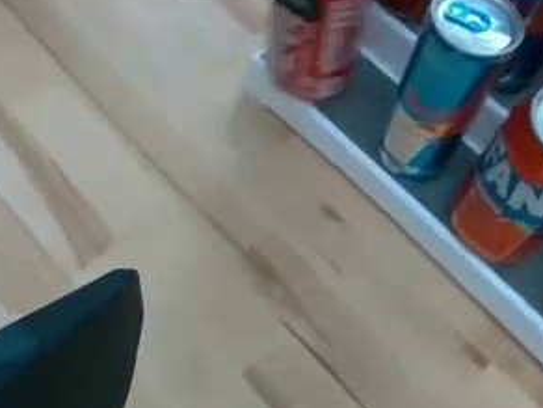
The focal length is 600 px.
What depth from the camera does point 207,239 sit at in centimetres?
44.3

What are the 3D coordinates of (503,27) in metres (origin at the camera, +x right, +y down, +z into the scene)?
(0.125, -0.095, 0.318)

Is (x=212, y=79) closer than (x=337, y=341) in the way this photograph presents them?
No

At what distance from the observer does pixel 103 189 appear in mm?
458

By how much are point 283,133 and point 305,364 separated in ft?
0.594

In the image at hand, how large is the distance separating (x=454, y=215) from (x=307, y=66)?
0.459 ft

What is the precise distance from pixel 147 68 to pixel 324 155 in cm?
16.4

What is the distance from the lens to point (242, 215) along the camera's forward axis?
1.482 feet

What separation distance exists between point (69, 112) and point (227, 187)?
5.52 inches

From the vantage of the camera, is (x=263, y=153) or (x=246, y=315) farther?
(x=263, y=153)

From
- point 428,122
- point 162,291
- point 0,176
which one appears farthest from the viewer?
point 0,176

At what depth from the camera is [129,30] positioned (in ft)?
1.720

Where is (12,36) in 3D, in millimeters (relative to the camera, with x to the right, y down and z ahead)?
(-214, -139, 517)

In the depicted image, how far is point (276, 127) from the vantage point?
0.487 metres

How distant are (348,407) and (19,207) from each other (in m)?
0.271

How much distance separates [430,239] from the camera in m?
0.425

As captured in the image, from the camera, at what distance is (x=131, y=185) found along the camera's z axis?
0.460 m

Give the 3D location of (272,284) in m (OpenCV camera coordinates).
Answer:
(0.001, 0.056, 0.430)

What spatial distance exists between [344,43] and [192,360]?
0.749 ft

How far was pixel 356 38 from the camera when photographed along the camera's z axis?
0.389 m

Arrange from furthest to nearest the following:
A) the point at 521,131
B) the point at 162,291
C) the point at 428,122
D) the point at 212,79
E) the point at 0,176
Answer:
the point at 212,79 > the point at 0,176 > the point at 162,291 > the point at 428,122 > the point at 521,131

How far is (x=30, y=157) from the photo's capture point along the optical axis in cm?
46.7

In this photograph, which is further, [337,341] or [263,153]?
[263,153]
